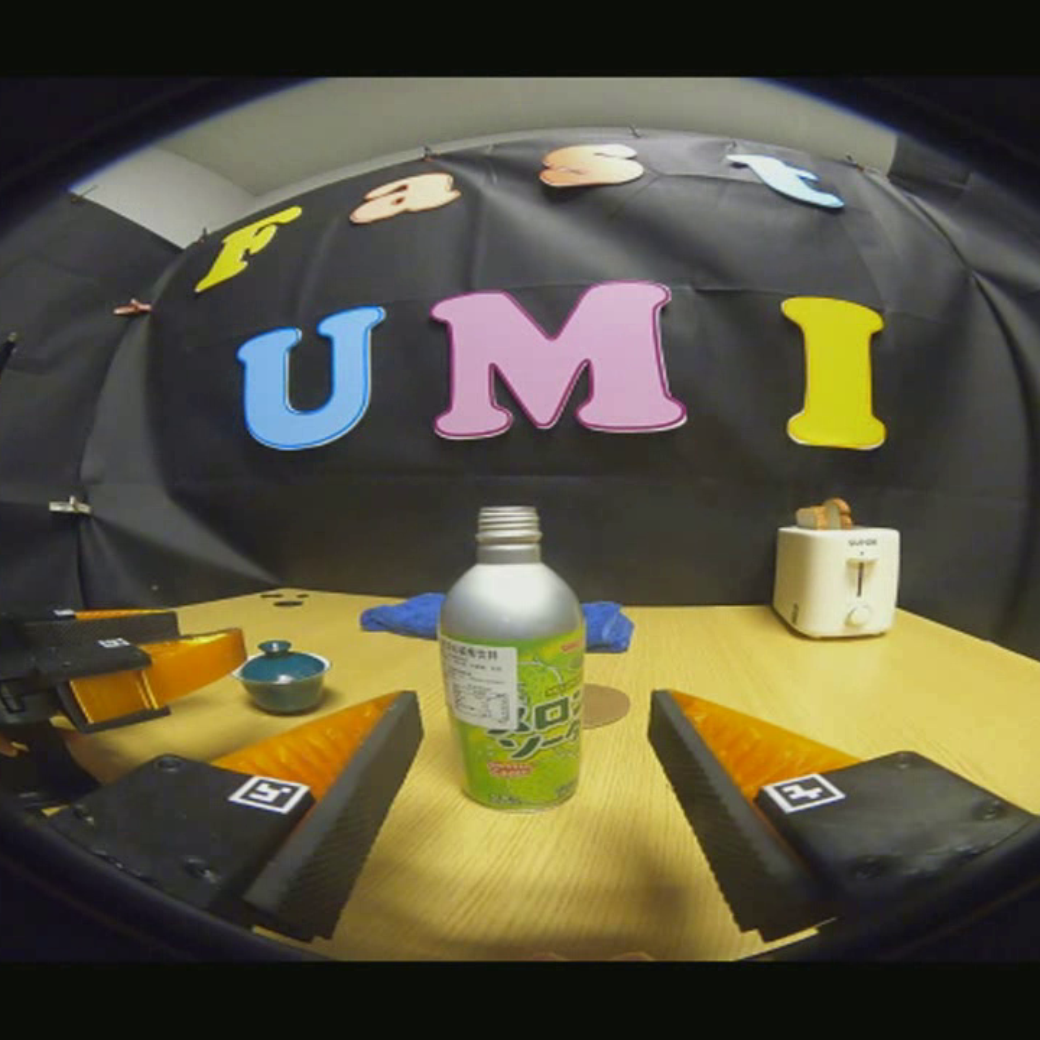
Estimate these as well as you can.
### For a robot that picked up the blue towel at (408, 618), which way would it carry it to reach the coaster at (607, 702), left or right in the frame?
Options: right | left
right

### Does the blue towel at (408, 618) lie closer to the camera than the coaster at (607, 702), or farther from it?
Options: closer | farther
farther

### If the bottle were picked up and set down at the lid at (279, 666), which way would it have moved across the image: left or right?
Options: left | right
left

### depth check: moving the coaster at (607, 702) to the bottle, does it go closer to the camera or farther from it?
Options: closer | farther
closer

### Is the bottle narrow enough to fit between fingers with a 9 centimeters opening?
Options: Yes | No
Yes

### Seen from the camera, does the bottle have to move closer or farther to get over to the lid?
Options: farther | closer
farther

